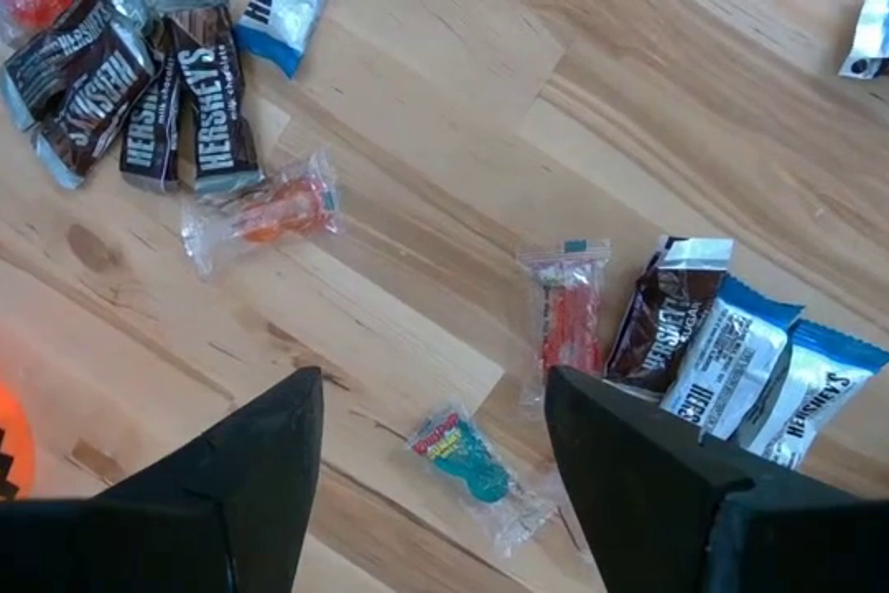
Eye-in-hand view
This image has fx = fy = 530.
- pre-approach gripper alignment for the dark brown candy at (x=76, y=132): 156 mm left / 41 mm up
- the dark brown candy at (x=76, y=132) camera depth: 242 mm
